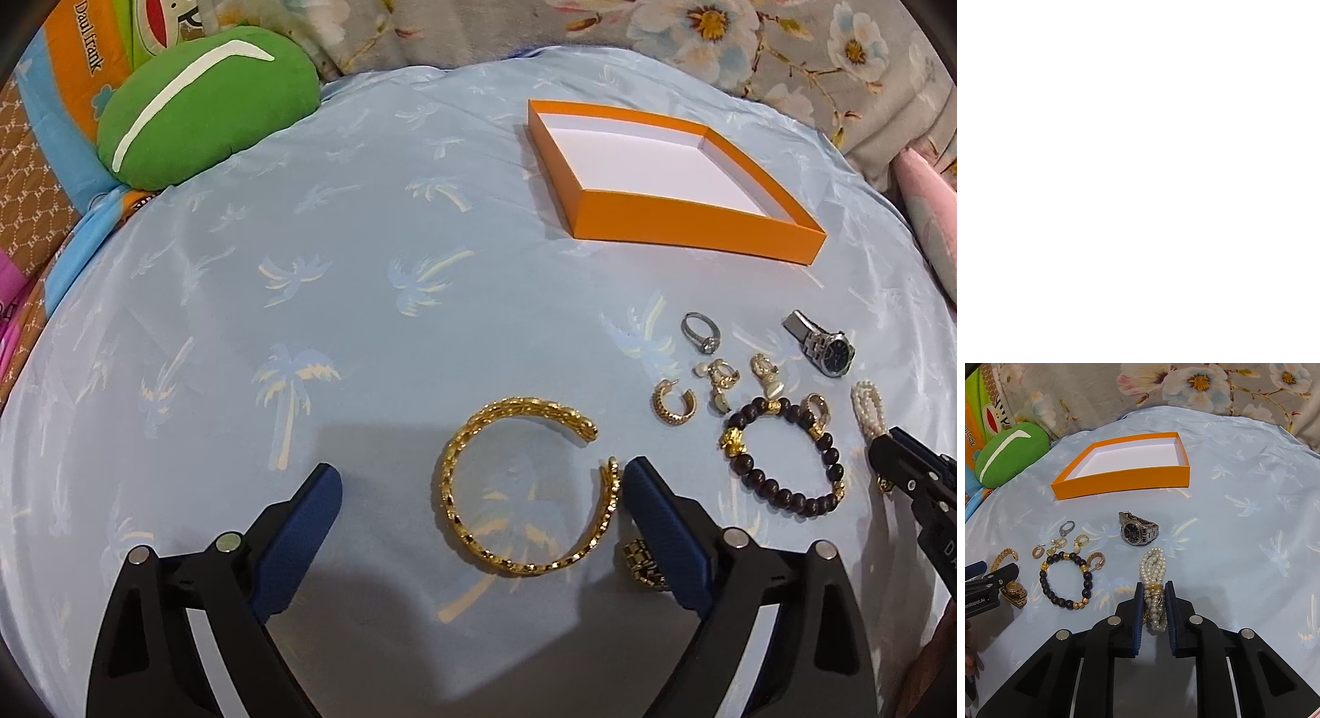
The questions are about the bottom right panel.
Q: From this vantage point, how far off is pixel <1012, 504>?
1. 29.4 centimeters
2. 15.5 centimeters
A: 1. 29.4 centimeters
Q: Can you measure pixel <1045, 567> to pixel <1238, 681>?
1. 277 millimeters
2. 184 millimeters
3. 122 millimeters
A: 2. 184 millimeters
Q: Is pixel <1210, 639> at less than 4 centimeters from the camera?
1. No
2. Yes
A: 1. No
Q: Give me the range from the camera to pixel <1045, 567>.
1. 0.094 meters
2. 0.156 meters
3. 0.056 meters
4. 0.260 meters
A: 2. 0.156 meters
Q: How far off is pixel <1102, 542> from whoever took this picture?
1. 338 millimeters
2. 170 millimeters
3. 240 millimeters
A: 2. 170 millimeters
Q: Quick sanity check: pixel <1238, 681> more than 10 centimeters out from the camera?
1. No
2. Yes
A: 1. No
